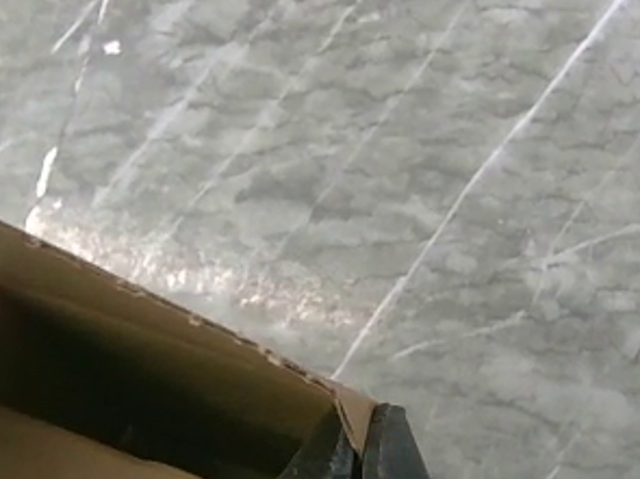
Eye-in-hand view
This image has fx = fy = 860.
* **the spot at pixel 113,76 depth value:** 324mm
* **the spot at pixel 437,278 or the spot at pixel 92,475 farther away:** The spot at pixel 437,278
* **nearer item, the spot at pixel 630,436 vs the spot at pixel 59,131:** The spot at pixel 630,436
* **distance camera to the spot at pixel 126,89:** 321mm
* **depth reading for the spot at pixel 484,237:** 281mm
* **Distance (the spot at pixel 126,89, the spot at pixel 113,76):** 8mm
